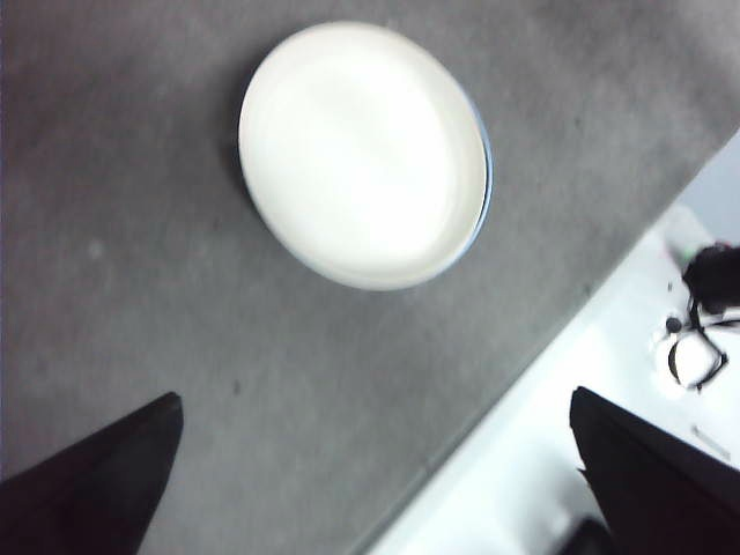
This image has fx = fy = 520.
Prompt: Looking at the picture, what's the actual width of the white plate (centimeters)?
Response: 20.9 centimetres

